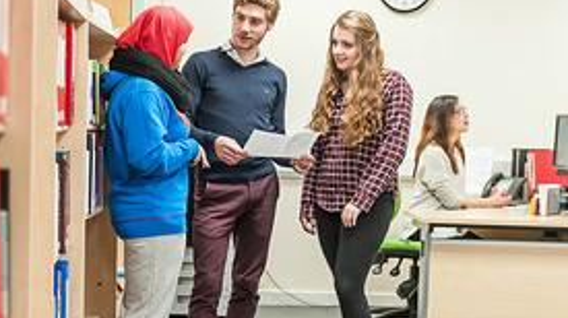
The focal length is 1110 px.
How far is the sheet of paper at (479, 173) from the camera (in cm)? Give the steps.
Edge pixels: (479, 146), (479, 195)
Real size parallel to the image plane ≈ 25.2 cm
Size in the image = 195 - 146 = 49 px
Depth = focal length × real size / size in the image = 1110 × 25.2 / 49 = 570.9 cm
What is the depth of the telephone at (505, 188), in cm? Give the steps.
Edge pixels: (485, 183), (525, 190)
Real size parallel to the image plane ≈ 18.7 cm
Size in the image = √((525 - 485)² + (190 - 183)²) = 41 px
Depth = focal length × real size / size in the image = 1110 × 18.7 / 41 = 506.3 cm
